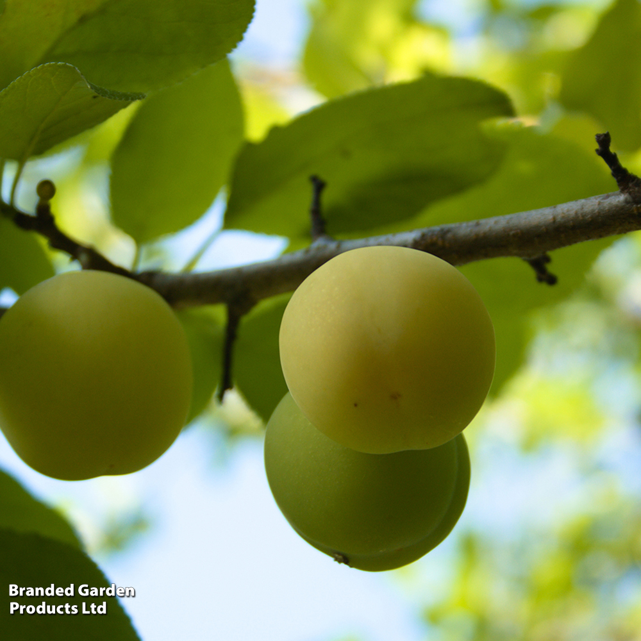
Comparing the small side twig near <56, 235> with the ripe yellow fruit near <387, 350>, the nearer to the camera is the ripe yellow fruit.
From the look of it, the green leaf near <369, 156> is 21.5cm from the camera.
The breadth of the ripe yellow fruit near <387, 350> is about 3.4cm.
